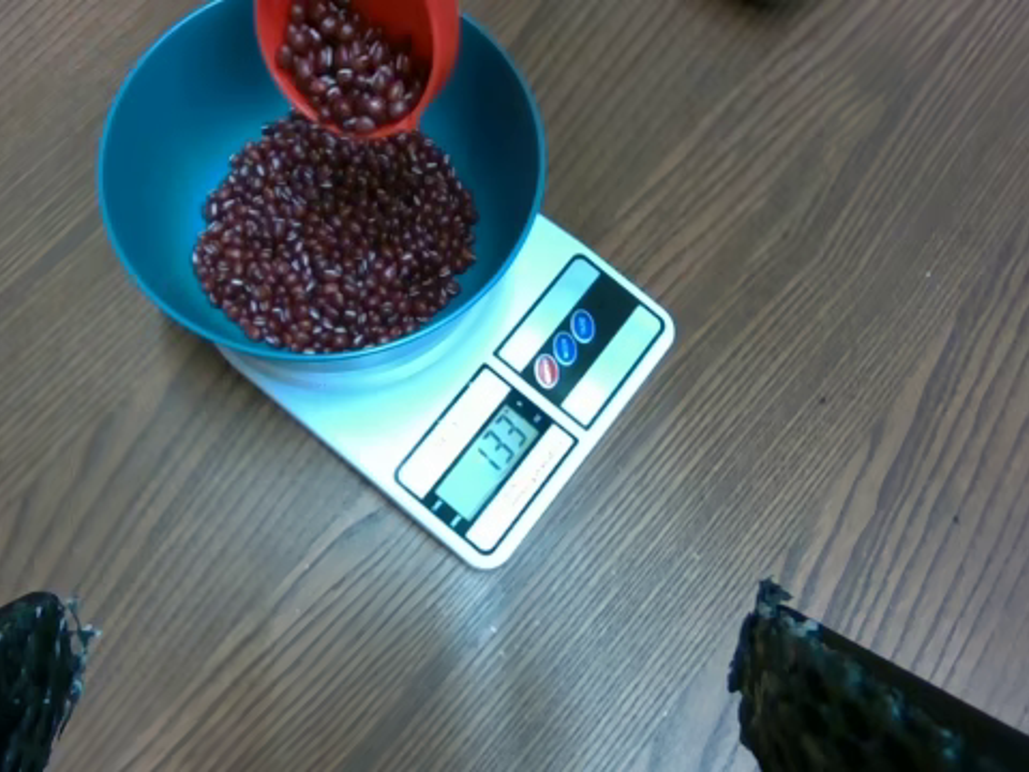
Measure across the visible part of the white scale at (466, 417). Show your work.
Real span ≈ 14.9 cm
Opposite edges: (355, 466), (556, 228)
Span in the image = sqrt((556 - 355)^2 + (466 - 228)^2) = 312 px
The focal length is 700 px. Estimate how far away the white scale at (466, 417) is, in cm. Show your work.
Depth = focal length * real span / span in the image = 700 * 14.9 / 312 = 33.4 cm
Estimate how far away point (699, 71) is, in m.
0.391
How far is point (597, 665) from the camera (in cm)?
30.2
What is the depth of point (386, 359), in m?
0.270
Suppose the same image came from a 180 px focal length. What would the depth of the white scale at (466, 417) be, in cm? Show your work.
Depth = focal length * real span / span in the image = 180 * 14.9 / 312 = 8.6 cm
